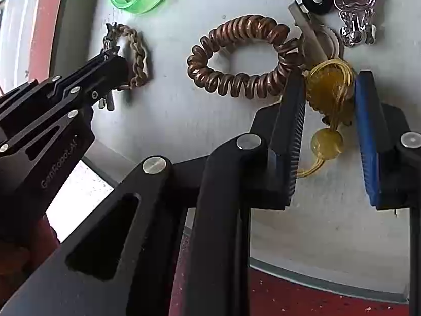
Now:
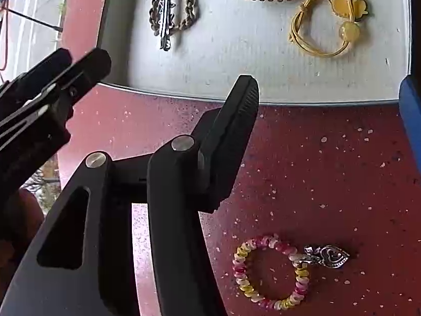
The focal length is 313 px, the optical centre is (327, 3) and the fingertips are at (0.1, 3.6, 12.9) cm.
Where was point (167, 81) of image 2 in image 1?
[112, 152]
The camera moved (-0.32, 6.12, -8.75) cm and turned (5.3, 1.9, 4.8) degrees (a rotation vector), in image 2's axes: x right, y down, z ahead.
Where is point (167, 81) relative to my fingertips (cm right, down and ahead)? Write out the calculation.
Match in image 1: (112, 152)
Lens distortion: too large to triangulate
Depth by eye ≈ 24.6 cm
Right of the camera ≈ -14.3 cm
Down from the camera ≈ 7.0 cm
From the fingertips = (right, down, depth) - fingertips = (-14.3, 7.0, 24.6) - (0.1, 3.6, 12.9) = (-14.4, 3.4, 11.7) cm
Between the fingers? no
